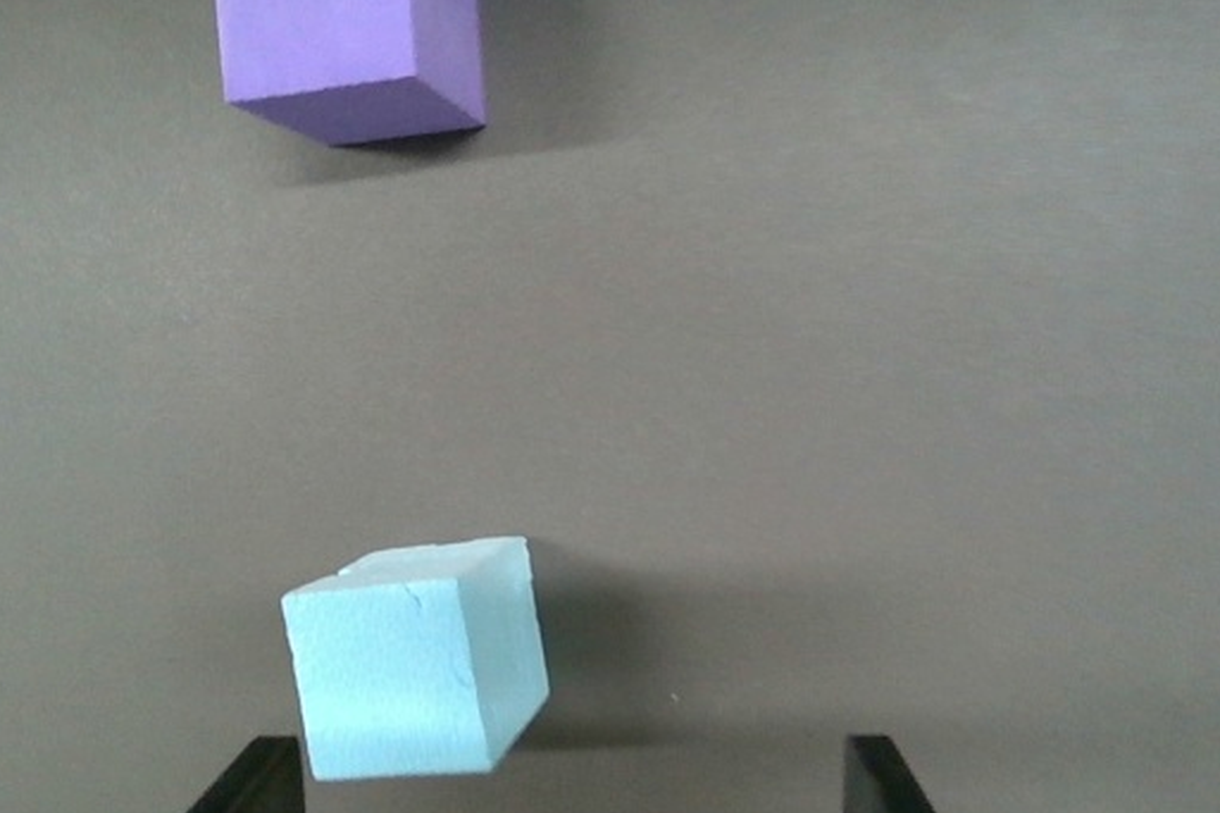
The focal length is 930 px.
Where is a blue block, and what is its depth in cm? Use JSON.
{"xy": [420, 656], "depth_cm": 27.1}
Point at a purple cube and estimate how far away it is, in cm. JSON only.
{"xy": [346, 3], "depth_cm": 25.9}
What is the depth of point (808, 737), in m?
0.315
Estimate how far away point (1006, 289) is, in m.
0.291
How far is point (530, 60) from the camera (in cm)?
31.3
